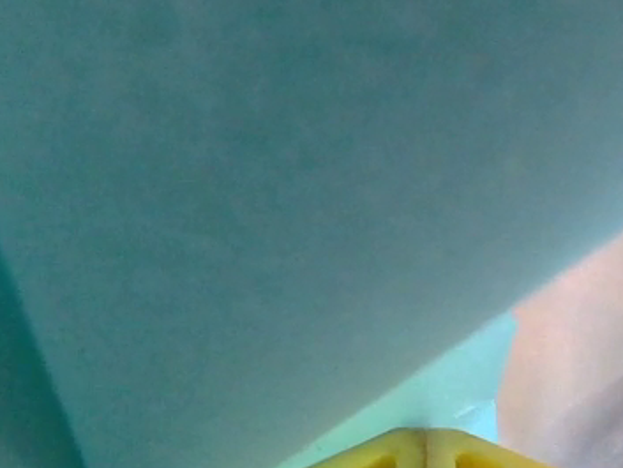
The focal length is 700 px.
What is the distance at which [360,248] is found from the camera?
0.241ft

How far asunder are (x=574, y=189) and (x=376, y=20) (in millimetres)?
52

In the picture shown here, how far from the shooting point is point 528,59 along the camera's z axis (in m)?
0.08

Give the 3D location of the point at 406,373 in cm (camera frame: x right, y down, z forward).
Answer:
(1.2, 1.8, 8.7)

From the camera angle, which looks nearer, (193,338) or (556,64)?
(193,338)

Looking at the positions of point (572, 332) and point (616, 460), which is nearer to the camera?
point (572, 332)

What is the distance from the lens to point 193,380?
65mm

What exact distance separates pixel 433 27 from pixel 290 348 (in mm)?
36

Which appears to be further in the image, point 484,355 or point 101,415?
point 484,355

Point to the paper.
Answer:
[292,103]

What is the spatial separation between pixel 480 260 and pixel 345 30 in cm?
4.0

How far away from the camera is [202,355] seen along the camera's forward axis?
65 millimetres

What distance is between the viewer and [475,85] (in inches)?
3.02

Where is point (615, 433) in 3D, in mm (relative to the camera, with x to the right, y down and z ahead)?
(70, 47, 154)

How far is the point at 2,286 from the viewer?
0.167 ft

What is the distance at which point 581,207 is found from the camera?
0.343 feet

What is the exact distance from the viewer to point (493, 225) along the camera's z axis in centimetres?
8.9
